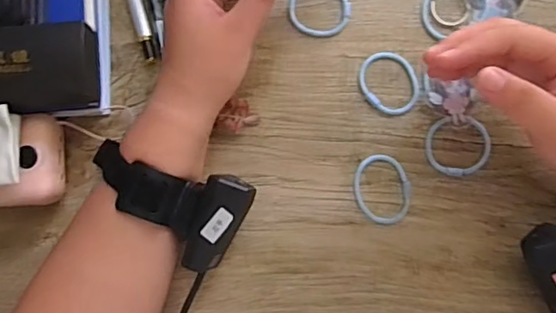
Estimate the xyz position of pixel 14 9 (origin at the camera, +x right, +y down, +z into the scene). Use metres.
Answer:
(-0.193, -0.107, 0.395)

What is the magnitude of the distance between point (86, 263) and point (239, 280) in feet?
0.388

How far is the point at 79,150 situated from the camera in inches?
17.35

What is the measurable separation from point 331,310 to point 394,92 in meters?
0.177

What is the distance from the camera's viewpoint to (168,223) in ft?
1.245

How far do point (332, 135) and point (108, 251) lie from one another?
0.189 metres

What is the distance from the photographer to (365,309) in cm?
41.7

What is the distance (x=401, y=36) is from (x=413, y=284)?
0.637 ft

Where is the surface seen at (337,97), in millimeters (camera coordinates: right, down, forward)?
(47, -47, 433)

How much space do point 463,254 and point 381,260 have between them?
0.062 metres

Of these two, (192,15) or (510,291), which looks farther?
(510,291)

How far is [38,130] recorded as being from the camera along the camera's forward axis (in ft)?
1.340

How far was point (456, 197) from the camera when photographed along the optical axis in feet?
1.389

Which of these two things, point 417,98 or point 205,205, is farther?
point 417,98

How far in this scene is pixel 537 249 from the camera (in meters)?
0.365

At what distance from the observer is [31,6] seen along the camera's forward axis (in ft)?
1.325

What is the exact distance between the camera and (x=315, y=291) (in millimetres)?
421

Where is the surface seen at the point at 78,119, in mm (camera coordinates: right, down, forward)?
(-162, -30, 439)

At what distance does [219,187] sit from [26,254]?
0.600ft

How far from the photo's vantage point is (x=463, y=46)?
1.090 ft
